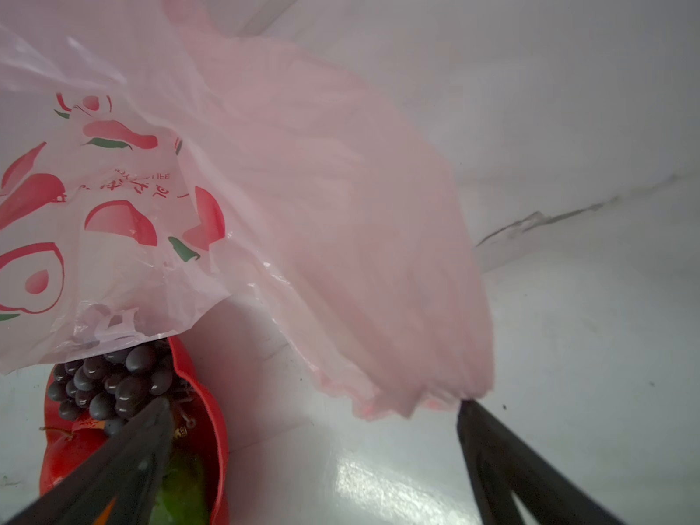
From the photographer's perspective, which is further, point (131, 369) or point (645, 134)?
point (131, 369)

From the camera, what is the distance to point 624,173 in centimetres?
15.1

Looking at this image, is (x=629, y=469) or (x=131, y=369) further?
(x=131, y=369)

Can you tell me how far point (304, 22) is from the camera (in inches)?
8.45

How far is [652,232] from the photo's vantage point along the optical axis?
147mm

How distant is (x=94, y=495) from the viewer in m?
0.06

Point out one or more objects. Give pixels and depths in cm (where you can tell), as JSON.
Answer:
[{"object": "grapes", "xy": [107, 386], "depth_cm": 19.2}, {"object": "red plate", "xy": [208, 411]}]

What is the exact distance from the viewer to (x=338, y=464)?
19.6 cm

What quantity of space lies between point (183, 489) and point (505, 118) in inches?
10.82

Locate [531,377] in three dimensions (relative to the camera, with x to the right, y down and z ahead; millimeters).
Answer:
(89, 53, 161)

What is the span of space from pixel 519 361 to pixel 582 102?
12.3cm

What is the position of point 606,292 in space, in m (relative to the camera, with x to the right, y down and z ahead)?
(0.116, 0.013, 0.152)

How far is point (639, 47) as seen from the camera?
0.15m

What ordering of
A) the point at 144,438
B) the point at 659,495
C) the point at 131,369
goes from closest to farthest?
the point at 144,438
the point at 659,495
the point at 131,369

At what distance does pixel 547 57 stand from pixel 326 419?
233 mm

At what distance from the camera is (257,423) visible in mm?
221

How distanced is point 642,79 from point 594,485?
17.3 cm

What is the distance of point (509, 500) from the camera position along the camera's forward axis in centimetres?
8.7
